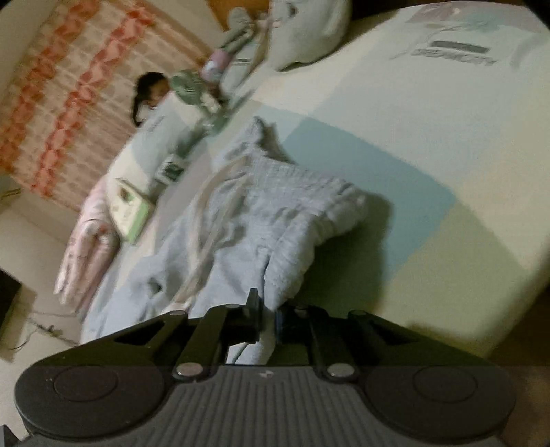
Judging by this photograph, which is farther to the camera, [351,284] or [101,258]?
[101,258]

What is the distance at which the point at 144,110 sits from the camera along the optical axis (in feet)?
4.105

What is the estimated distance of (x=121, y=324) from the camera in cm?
51.5

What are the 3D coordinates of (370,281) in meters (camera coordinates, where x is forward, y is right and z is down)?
(0.143, 0.061, 0.027)

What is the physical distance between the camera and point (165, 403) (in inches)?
1.73

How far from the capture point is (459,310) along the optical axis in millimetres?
94

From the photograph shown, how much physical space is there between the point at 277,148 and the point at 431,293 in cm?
26.8

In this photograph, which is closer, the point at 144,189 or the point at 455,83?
the point at 455,83

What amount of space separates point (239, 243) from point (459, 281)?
0.589ft

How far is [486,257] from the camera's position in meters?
0.092

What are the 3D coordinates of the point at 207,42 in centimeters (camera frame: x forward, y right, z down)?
(192.4, -58.3, -190.4)

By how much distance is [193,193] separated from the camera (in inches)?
20.98

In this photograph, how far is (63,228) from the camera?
2379 mm

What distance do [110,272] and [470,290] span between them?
1297 mm

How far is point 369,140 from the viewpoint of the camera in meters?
0.197

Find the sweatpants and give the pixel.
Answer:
(275,248)

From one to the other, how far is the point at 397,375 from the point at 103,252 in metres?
1.348
